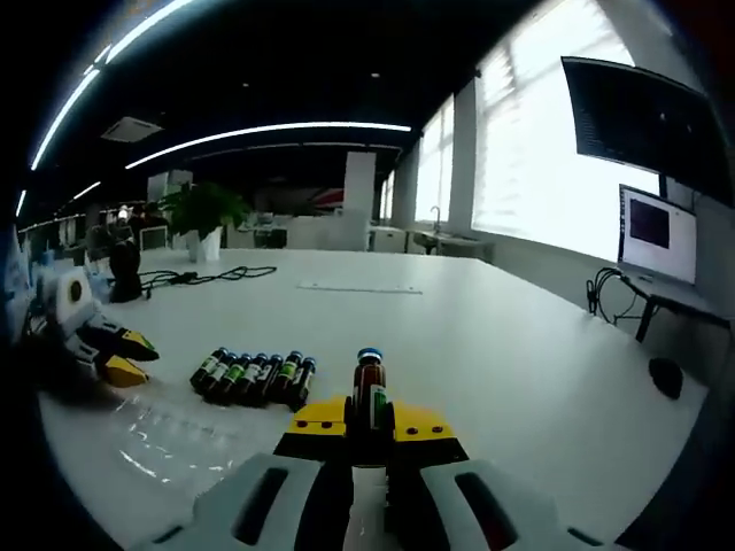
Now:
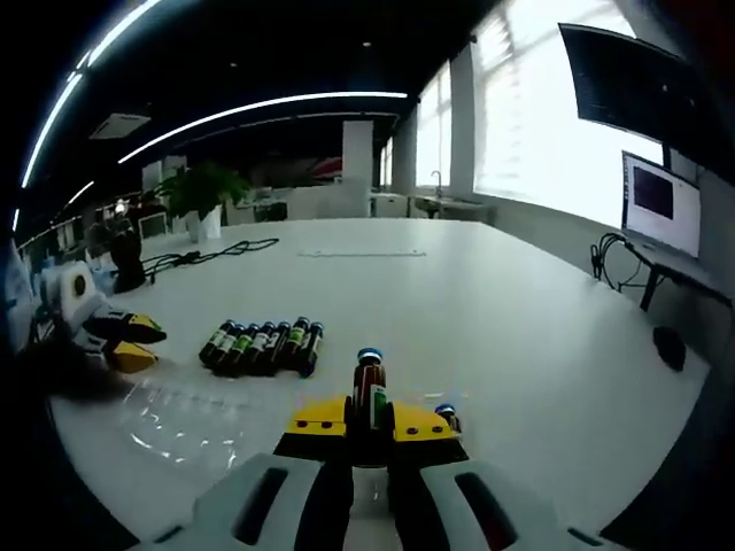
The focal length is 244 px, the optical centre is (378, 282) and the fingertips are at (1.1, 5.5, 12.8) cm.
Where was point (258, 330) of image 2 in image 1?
[251, 360]
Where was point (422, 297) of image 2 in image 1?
[416, 336]
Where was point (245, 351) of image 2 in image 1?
[236, 381]
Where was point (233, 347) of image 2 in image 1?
[225, 375]
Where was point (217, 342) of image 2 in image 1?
[209, 369]
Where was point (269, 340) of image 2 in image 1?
[261, 372]
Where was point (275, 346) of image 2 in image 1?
[266, 378]
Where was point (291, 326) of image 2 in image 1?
[283, 360]
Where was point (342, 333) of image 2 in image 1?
[336, 367]
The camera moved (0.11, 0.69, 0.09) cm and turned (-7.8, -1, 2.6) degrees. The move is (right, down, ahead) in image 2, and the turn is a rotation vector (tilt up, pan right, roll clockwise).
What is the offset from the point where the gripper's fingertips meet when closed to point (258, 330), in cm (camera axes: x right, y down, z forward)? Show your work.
Same point in image 1: (251, 360)
Lens distortion: too large to triangulate
Depth ≈ 24.2 cm
Right of the camera ≈ -13.1 cm
Down from the camera ≈ 5.2 cm
From the fingertips = (right, down, depth) − fingertips = (-13.1, 5.2, 24.2) − (1.1, 5.5, 12.8) = (-14.2, -0.3, 11.4) cm
Between the fingers? no
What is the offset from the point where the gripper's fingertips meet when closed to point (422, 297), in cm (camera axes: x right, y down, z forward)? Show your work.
Same point in image 1: (416, 336)
Lens distortion: small
Corrected for the turn = (416, 336) rotated by (7.8, 1, -2.6) degrees = (421, 300)
Shift in y = 300 − 297 = 3 px, too small to triangulate
Depth ≈ 35.6 cm
Right of the camera = (x − centre x) × depth / focal length = (422 − 378) × 35.6 / 244 = 6.4 cm
Down from the camera = (y − centre y) × depth / focal length = (297 − 282) × 35.6 / 244 = 2.2 cm
From the fingertips = (right, down, depth) − fingertips = (6.4, 2.2, 35.6) − (1.1, 5.5, 12.8) = (5.3, -3.3, 22.8) cm
Between the fingers? no
